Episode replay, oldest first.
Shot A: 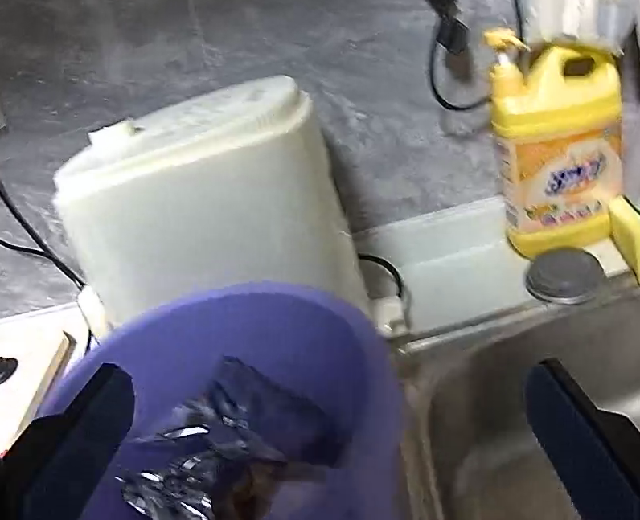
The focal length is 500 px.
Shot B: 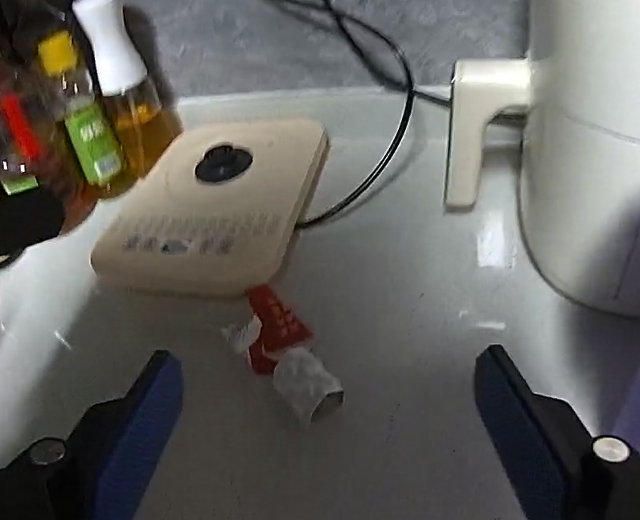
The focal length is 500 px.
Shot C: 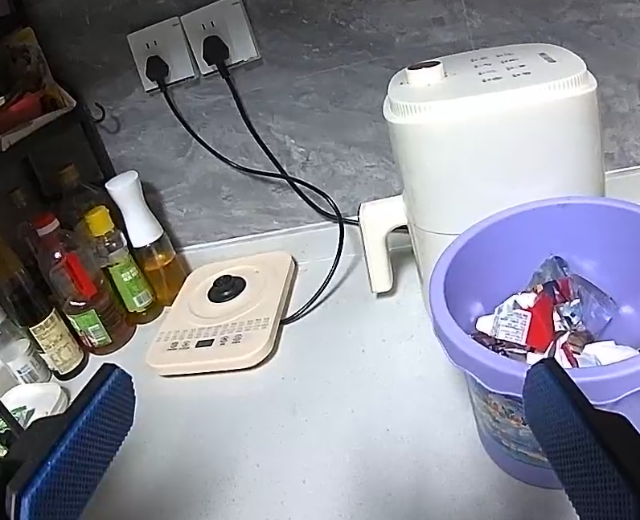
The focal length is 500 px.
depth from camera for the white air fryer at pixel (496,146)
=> I'd estimate 37.2 cm.
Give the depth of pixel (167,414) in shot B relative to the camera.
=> I'd say 10.3 cm.
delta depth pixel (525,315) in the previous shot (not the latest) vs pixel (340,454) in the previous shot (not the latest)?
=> Approximately 4.3 cm.
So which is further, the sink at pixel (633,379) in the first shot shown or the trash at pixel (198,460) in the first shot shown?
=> the sink
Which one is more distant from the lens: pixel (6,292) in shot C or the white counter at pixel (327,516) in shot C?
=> It would be pixel (6,292) in shot C.
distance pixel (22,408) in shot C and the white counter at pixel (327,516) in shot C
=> ~44.5 cm
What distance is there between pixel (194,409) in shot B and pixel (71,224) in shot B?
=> Estimated: 28.2 cm.
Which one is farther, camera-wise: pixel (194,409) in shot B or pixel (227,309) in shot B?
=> Pixel (227,309) in shot B is farther.
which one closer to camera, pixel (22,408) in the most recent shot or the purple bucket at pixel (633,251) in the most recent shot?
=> It's the purple bucket at pixel (633,251) in the most recent shot.
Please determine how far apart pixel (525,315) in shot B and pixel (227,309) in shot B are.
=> I'd say 21.2 cm.
